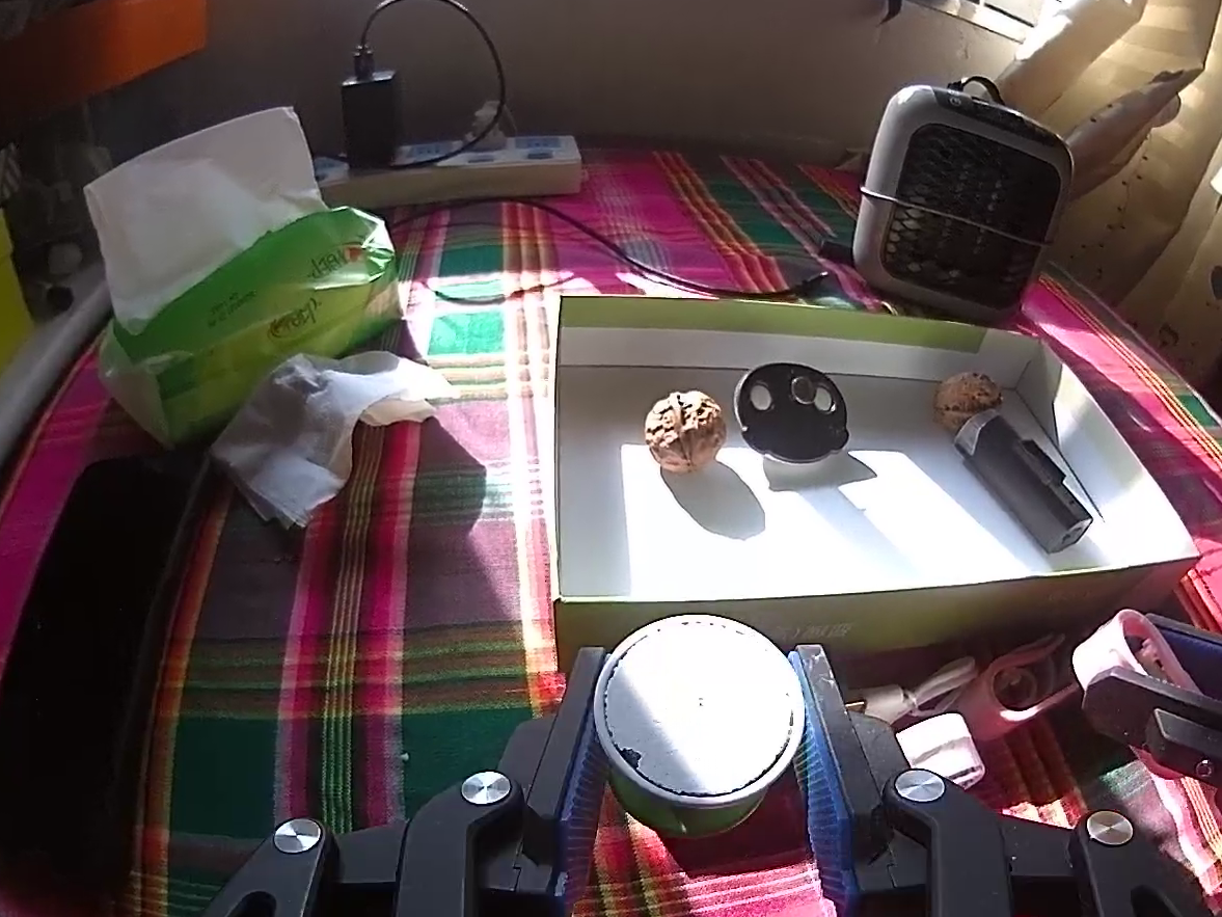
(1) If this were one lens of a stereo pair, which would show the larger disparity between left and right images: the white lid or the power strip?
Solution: the white lid
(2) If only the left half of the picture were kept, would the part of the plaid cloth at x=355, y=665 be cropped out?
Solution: no
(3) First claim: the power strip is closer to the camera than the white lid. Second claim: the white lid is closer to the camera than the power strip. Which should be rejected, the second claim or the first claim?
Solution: the first claim
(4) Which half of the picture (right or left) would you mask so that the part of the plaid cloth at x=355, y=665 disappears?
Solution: left
